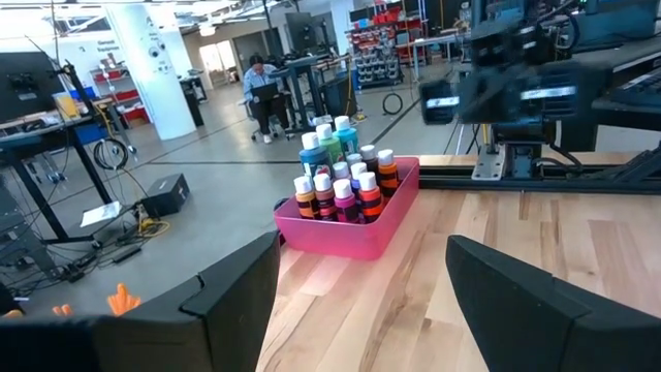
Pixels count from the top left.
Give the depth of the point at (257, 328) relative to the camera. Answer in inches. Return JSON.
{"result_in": 3}
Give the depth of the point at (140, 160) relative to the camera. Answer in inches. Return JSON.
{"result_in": 194}
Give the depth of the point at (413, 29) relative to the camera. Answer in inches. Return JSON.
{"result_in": 216}
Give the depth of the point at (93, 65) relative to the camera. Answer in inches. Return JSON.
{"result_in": 202}
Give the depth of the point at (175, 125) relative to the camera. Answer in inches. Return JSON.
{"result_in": 224}
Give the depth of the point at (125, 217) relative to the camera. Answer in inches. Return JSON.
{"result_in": 122}
